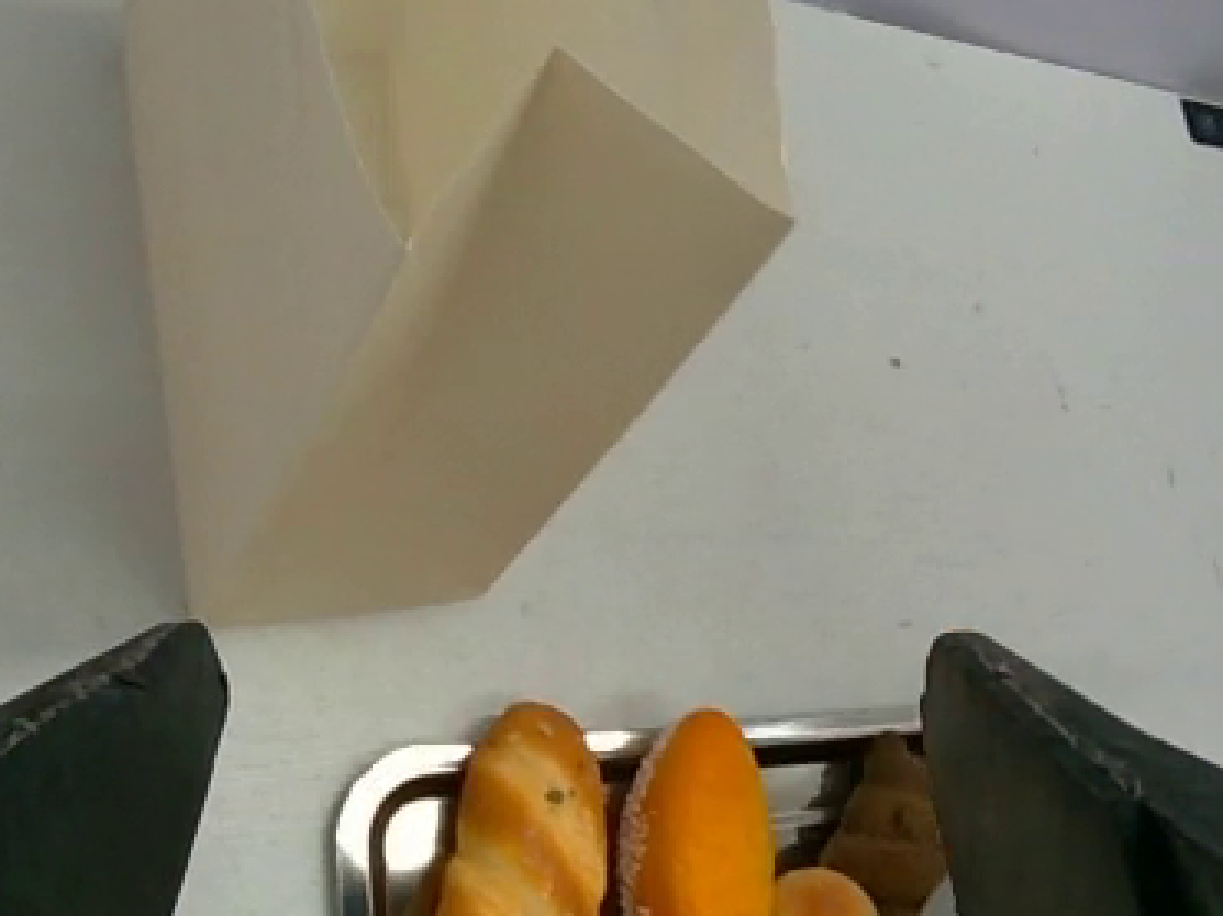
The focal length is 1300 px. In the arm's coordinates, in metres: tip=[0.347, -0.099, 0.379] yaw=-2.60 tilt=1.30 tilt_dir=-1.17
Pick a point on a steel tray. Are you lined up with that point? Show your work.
Steel tray: at (357, 871)
Spot straight below the gripper: (156, 913)
Offset right in the image ≈ 0.068 m
Offset up in the image ≈ 0.016 m
Image right, in the arm's axes = (cos(yaw), sin(yaw)) = (cos(-2.60), sin(-2.60)) = (-0.857, -0.516)
Image up, in the arm's axes = (-sin(yaw), cos(yaw)) = (0.516, -0.857)
Move = offset right × image right + offset up × image up = 0.068 × (-0.857, -0.516) + 0.016 × (0.516, -0.857) = (-0.050, -0.049) m
Goal = tip + move = (0.347, -0.099) + (-0.050, -0.049) = (0.297, -0.148) m
Distance to move = √((-0.050)² + (-0.049)²) = 0.070 m
Lined up (within 0.02 m)? 0.070 ≥ 0.02, so no
